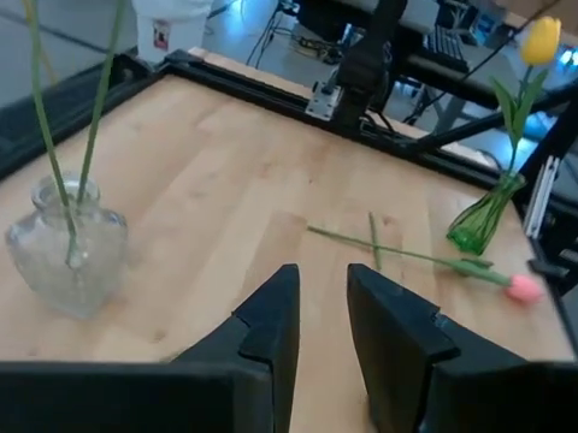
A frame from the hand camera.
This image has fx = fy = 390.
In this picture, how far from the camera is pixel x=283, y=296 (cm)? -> about 8.2 cm
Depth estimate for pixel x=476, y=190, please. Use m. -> about 0.757 m
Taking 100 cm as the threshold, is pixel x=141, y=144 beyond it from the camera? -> nope
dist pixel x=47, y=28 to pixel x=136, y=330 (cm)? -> about 314.6 cm
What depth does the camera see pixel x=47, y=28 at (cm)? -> about 270.1 cm
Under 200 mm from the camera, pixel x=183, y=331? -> nope
